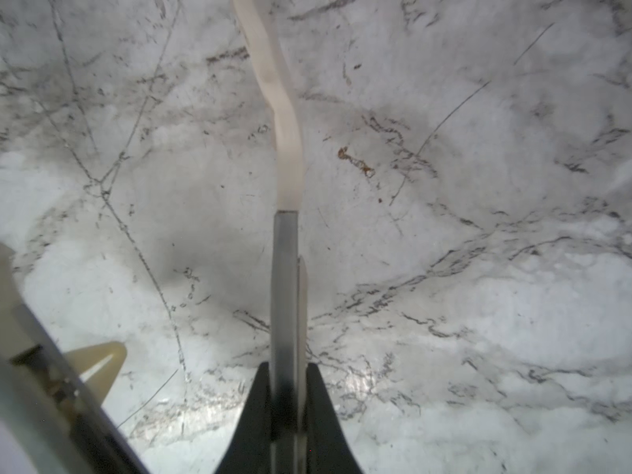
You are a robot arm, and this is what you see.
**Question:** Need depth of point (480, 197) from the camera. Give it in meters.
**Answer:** 0.130 m

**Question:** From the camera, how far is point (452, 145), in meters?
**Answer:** 0.126 m

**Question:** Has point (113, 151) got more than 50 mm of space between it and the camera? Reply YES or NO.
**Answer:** YES

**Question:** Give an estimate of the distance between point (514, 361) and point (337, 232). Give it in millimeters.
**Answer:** 104 mm

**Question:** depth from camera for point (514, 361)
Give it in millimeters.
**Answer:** 140 mm

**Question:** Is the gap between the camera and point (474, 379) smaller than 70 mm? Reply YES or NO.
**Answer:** NO

